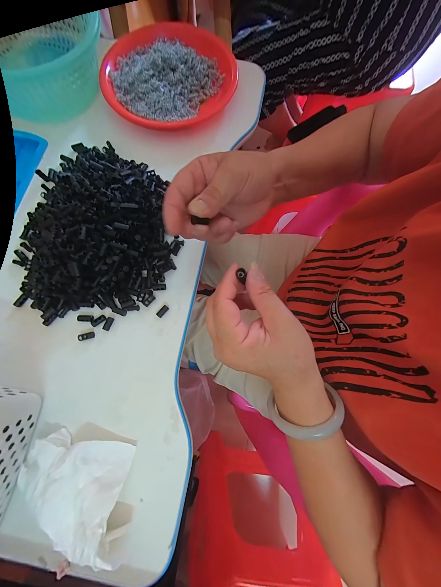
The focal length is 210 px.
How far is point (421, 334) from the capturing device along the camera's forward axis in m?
0.172

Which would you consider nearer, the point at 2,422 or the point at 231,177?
the point at 231,177

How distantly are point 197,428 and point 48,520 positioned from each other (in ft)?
1.579

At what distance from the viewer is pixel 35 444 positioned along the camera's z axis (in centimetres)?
23.8

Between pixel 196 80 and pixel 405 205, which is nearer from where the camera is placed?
pixel 405 205

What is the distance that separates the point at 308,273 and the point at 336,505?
0.804ft

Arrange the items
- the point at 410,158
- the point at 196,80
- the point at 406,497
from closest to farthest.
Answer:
the point at 406,497
the point at 410,158
the point at 196,80

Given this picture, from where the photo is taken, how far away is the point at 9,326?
281 millimetres

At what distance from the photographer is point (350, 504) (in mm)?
188

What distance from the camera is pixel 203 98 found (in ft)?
1.228

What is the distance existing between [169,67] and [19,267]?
1.343 feet

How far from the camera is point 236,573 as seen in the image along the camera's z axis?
37.7cm

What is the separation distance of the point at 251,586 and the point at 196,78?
92.0 cm

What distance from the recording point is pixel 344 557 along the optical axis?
19.1 centimetres

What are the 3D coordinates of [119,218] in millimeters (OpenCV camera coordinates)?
(-138, -102, 280)

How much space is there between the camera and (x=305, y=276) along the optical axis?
0.288 m

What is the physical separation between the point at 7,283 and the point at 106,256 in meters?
0.160

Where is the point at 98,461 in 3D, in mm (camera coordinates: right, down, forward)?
(-143, 197, 240)

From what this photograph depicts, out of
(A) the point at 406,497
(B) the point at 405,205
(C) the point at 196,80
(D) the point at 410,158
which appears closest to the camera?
(A) the point at 406,497

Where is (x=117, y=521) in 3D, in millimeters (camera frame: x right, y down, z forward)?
(-115, 255, 230)

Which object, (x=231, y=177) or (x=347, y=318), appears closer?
(x=231, y=177)

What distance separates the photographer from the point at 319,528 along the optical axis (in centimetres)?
20.1
